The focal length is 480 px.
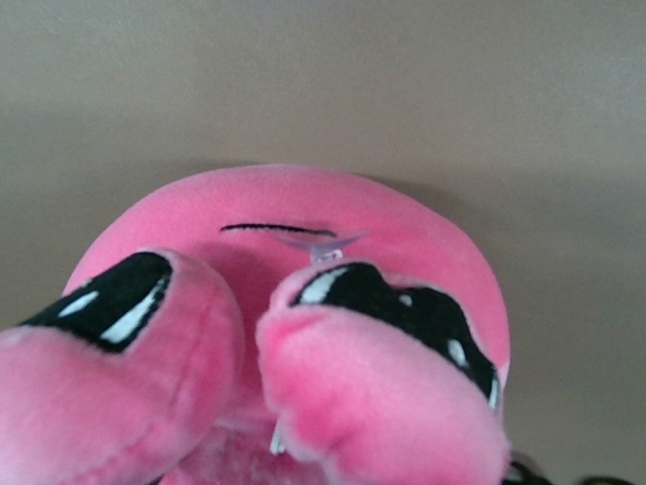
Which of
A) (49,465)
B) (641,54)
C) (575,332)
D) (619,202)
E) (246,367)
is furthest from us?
(575,332)

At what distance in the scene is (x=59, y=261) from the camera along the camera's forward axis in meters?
0.270

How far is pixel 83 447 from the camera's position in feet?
0.273

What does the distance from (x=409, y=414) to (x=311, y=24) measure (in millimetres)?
194

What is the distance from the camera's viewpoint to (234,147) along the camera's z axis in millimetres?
245

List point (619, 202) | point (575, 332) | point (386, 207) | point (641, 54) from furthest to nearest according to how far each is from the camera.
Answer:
point (575, 332) > point (619, 202) > point (641, 54) > point (386, 207)

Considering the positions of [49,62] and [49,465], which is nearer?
[49,465]

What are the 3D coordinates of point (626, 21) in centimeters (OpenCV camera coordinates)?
(14.3, -10.4, 21.7)

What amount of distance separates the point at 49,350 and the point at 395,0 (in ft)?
0.668

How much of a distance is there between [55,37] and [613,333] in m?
0.330

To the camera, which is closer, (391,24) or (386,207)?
(386,207)

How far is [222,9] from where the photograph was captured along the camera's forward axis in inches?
8.96

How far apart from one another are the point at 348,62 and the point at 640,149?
0.500 feet

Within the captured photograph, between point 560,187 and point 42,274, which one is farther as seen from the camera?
point 42,274

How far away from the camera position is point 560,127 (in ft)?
0.761

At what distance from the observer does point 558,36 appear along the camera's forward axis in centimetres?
22.1

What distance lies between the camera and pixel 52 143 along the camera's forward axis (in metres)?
0.251

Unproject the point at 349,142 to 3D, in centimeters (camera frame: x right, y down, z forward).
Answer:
(1.4, -5.0, 24.1)

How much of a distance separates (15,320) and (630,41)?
35.7 cm

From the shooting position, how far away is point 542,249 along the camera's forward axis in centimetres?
25.0

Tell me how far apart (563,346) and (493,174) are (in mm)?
107

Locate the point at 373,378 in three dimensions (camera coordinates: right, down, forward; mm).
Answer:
(10, 26, 93)

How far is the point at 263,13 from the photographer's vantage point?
22.7 centimetres
